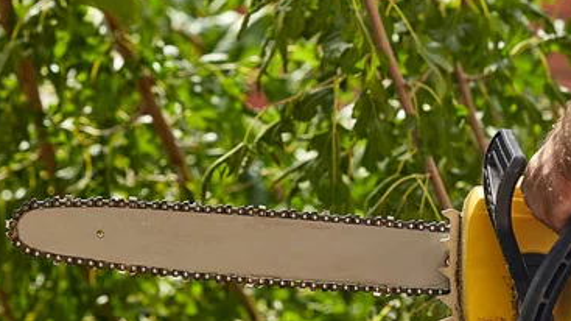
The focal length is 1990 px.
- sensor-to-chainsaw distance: 182 cm
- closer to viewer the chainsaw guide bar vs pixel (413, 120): the chainsaw guide bar
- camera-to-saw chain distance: 181 cm
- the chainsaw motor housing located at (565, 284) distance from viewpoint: 172 cm
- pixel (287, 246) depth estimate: 183 cm
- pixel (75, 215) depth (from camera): 184 cm
